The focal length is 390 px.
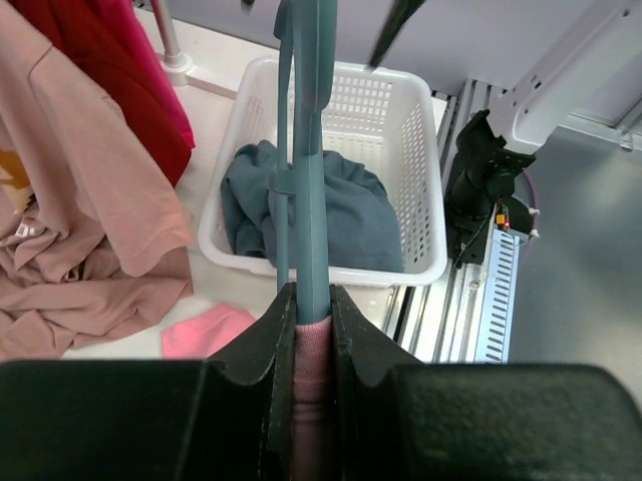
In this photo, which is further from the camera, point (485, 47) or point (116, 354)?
point (485, 47)

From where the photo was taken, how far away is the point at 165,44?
24.72 inches

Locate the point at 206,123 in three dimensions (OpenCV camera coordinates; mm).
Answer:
(-190, -196, 635)

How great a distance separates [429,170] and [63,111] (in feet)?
1.247

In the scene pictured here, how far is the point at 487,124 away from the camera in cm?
46.2

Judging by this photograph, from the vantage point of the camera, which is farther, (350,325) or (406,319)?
(406,319)

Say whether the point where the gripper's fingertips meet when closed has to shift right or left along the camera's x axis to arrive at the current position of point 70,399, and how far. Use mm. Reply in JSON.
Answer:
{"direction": "left", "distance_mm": 19}

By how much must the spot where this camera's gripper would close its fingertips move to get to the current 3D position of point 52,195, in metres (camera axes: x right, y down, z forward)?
(-0.234, -0.062, 0.189)

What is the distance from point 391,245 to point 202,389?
398 mm

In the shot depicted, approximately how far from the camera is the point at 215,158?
1.962 feet

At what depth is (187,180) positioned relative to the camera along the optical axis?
1.875ft

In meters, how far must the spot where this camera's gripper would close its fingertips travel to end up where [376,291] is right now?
0.365

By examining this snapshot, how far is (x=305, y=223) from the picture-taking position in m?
0.123

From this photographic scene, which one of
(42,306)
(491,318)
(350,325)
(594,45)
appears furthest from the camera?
(491,318)

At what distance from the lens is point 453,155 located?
2.116 ft

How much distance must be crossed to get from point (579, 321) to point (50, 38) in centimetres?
64.2

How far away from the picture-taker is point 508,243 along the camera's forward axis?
56.2 centimetres

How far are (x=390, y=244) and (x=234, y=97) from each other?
0.416 m

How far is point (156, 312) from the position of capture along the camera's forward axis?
0.453m

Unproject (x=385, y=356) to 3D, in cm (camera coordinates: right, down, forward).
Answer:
(1.3, 2.3, 8.1)

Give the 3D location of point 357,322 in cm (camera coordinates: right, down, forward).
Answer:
(0.9, 2.1, 10.3)

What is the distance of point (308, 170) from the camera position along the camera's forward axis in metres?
0.127

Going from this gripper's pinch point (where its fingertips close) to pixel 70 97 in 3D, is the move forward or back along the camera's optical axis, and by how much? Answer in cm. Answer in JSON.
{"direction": "forward", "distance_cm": 9.6}

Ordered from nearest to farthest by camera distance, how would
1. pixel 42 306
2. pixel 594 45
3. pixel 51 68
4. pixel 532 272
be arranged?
pixel 51 68 < pixel 594 45 < pixel 42 306 < pixel 532 272

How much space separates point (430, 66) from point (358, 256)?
1.749 ft

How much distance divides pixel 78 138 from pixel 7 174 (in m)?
0.145

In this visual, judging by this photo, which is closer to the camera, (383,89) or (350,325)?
(350,325)
